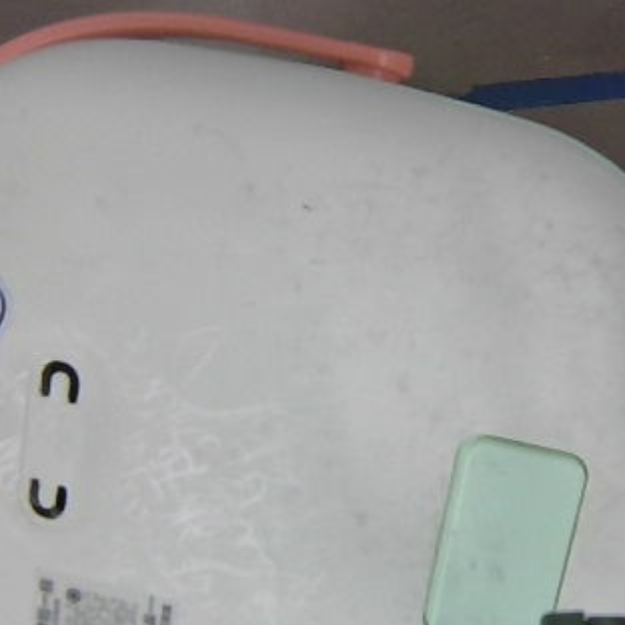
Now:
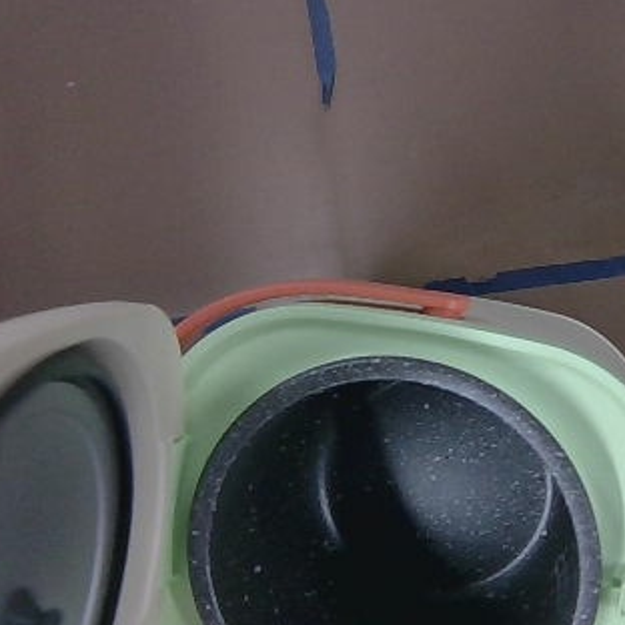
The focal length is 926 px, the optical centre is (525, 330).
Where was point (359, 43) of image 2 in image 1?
out of view
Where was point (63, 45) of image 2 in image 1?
out of view
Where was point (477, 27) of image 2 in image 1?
out of view
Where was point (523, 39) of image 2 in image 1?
out of view
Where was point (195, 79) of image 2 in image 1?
out of view
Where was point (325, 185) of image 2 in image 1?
out of view
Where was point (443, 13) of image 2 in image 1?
out of view
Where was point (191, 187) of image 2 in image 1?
out of view
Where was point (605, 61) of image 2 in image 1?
out of view
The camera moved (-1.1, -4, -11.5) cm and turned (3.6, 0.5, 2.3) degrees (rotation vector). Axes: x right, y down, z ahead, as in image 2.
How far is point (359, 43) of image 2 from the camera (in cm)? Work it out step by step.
Match in image 1: out of view, so can't triangulate
Estimated depth ≈ 46.5 cm
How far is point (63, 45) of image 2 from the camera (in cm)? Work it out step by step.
Match in image 1: out of view, so can't triangulate
Estimated depth ≈ 47.6 cm
